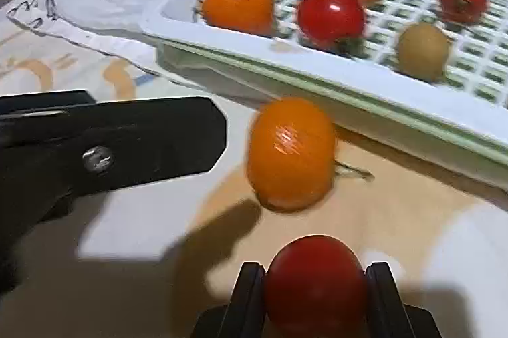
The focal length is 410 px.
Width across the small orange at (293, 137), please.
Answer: ~3.0 cm
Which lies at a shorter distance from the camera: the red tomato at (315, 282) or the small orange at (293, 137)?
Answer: the red tomato
